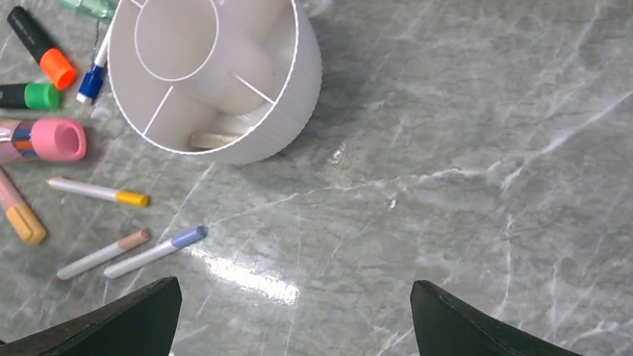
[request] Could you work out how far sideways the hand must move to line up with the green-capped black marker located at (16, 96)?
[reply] 12.0 inches to the left.
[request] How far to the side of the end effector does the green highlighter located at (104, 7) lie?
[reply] 7.8 inches to the left, more or less.
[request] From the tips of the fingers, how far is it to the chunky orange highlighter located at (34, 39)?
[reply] Estimated at 17.6 inches.
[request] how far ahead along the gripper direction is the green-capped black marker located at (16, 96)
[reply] Still 12.0 inches.
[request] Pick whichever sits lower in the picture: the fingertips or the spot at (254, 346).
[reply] The spot at (254, 346) is lower in the picture.
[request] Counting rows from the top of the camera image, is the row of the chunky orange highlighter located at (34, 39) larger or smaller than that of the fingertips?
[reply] The row number is smaller for the chunky orange highlighter located at (34, 39).
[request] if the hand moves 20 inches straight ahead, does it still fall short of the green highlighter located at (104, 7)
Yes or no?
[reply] No
